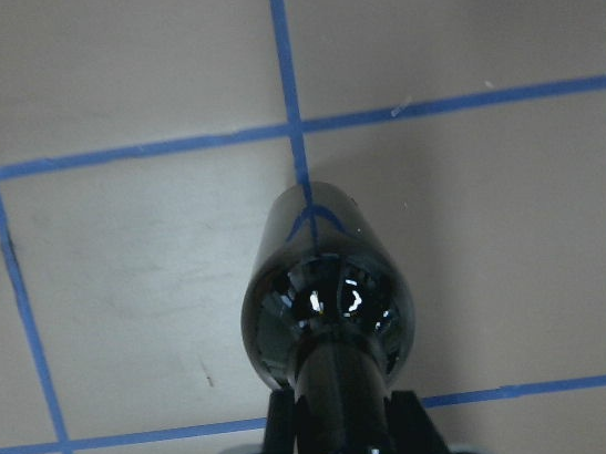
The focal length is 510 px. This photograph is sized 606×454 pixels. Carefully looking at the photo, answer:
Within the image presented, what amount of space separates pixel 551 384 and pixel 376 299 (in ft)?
1.016

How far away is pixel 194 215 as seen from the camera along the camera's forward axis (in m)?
0.402

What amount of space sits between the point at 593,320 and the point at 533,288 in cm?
5.8

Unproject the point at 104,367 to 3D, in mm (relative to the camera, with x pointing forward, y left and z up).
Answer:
(431, 167, -118)

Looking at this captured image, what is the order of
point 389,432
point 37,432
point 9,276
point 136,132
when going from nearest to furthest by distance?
1. point 389,432
2. point 136,132
3. point 9,276
4. point 37,432

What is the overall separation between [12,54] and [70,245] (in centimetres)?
14.7

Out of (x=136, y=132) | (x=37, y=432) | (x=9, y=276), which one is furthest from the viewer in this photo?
(x=37, y=432)

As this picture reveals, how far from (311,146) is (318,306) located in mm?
218

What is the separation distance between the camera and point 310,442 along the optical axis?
0.425 feet

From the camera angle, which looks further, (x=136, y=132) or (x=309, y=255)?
(x=136, y=132)

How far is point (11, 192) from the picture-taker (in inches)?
15.80

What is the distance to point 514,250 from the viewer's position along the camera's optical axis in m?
0.402

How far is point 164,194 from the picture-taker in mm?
399

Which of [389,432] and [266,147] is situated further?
[266,147]

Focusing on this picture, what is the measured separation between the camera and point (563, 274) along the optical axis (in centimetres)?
40.5

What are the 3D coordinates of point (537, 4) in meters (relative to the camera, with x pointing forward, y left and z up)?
(0.364, -0.167, 0.158)

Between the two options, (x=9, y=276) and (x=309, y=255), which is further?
(x=9, y=276)

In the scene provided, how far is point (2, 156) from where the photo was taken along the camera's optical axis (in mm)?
396

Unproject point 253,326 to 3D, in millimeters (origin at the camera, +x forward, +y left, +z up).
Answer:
(204, 20, -40)

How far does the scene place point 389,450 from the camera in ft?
0.401

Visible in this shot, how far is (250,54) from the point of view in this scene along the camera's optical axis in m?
0.376

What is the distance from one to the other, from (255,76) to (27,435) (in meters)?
0.365

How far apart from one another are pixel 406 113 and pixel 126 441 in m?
0.362
